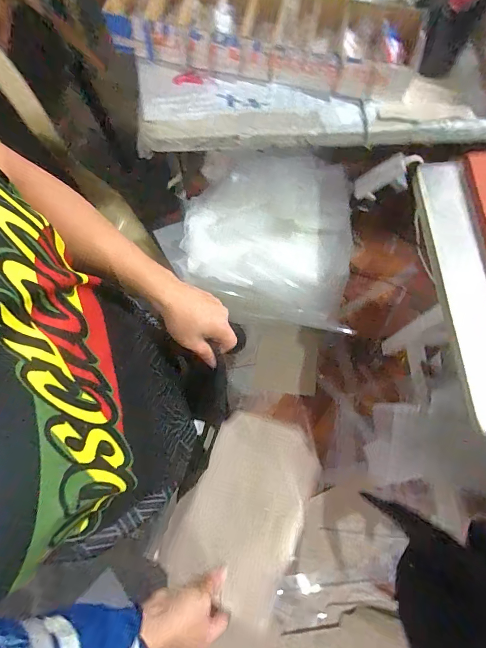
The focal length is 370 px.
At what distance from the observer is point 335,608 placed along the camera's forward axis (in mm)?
1143

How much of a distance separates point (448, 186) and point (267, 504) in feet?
1.86

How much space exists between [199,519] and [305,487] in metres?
0.17

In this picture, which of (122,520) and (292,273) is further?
(292,273)

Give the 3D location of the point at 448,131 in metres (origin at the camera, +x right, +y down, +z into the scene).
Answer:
(0.427, -0.400, 0.767)

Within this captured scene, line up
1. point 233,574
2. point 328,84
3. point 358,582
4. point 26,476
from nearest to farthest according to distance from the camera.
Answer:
point 26,476 → point 233,574 → point 328,84 → point 358,582

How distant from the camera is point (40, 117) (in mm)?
1001

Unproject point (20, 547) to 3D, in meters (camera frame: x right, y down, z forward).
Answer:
(-0.119, 0.119, 0.197)

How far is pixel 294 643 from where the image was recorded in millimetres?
1118

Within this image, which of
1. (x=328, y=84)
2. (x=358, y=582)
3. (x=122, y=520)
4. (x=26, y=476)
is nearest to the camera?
(x=26, y=476)

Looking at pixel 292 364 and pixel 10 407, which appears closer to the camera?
pixel 10 407

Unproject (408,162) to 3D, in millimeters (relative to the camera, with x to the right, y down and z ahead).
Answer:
(367, -356, 816)

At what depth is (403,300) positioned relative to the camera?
4.785ft

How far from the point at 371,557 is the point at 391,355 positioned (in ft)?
2.13

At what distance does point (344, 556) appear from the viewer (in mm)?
1199

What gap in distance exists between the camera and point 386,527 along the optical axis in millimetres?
1189

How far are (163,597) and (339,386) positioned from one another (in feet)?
3.19

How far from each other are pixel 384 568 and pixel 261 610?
0.88 metres

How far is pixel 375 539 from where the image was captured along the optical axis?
118.8cm

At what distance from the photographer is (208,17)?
29.86 inches

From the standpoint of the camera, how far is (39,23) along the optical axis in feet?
4.86

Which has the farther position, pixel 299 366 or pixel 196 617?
pixel 299 366

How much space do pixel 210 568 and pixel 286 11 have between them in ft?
3.46
